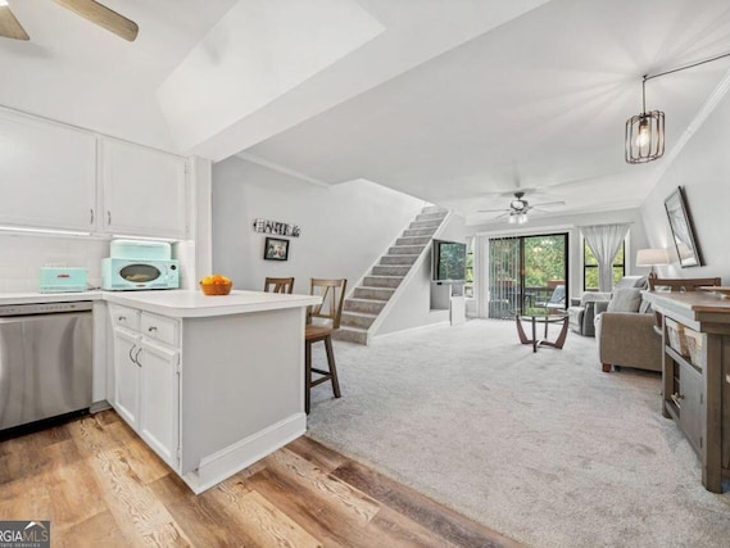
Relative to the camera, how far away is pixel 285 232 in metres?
4.36

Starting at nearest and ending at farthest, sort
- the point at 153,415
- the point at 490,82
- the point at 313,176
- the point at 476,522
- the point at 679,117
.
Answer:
the point at 476,522 → the point at 153,415 → the point at 490,82 → the point at 679,117 → the point at 313,176

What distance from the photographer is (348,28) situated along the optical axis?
61.8 inches

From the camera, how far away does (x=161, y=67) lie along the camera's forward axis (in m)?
2.44

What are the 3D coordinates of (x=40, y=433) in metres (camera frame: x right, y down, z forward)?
(-2.07, 1.02, 2.09)

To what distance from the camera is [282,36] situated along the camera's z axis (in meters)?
1.84

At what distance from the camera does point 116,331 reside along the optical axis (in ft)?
7.23

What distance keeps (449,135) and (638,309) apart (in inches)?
113

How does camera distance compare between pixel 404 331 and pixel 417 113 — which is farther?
pixel 404 331

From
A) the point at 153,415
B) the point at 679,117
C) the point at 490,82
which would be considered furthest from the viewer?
the point at 679,117

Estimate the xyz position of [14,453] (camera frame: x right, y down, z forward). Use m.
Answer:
(-1.97, 1.02, 1.85)

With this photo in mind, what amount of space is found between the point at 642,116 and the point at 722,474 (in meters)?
2.21

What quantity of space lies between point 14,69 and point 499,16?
10.1 feet

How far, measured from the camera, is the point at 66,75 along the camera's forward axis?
7.84ft

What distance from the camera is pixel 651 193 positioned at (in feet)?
16.0

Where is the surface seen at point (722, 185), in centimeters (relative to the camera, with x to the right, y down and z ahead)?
(295, -73, 243)

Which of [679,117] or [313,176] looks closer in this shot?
[679,117]

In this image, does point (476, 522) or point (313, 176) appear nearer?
point (476, 522)

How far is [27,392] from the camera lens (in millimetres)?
2062

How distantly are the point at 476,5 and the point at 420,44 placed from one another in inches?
11.7

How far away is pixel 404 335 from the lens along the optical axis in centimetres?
500

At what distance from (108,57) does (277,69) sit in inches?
55.1

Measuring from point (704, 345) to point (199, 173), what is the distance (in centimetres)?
377
